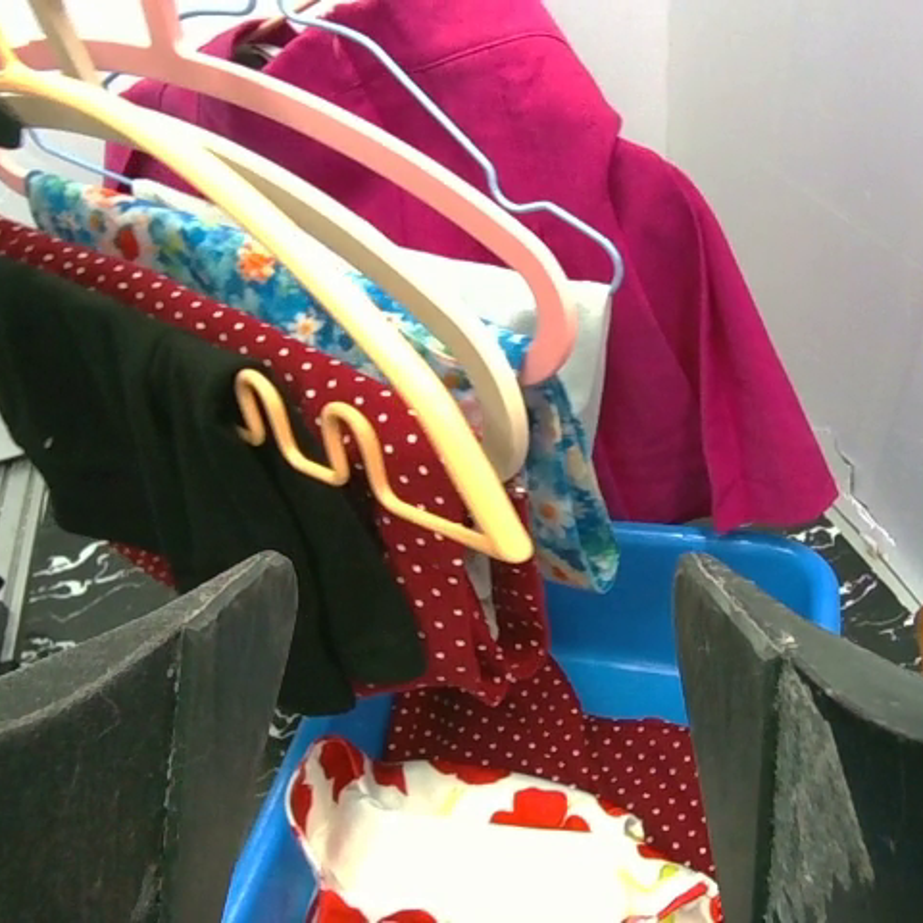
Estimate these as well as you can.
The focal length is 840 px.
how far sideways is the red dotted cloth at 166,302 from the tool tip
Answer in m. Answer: The lateral offset of the red dotted cloth at 166,302 from the gripper fingertips is 0.13 m to the left.
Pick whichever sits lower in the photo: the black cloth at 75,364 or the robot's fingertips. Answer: In the photo, the robot's fingertips appear lower than the black cloth at 75,364.
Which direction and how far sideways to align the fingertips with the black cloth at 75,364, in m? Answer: The lateral move that lines the hand up with the black cloth at 75,364 is 0.18 m to the left.
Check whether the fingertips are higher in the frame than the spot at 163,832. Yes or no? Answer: Yes.
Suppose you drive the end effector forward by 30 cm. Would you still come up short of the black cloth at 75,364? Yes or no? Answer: no
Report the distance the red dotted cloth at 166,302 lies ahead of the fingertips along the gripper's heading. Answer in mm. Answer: Along where the gripper points, the separation between its tips and the red dotted cloth at 166,302 is 172 mm.
